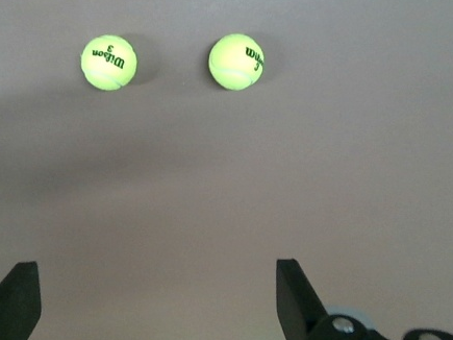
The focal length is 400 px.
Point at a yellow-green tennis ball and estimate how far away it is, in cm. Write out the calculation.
Location: (236, 56)
Edge pixels: (221, 38), (251, 83)
Apparent span = sqrt((251 - 221)^2 + (83 - 38)^2) = 54 px
Actual span ≈ 6.6 cm
Distance from the camera = focal length * actual span / apparent span = 400 * 6.6 / 54 = 48.9 cm
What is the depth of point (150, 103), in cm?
55.1
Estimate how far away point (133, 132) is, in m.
0.560
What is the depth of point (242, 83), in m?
0.491
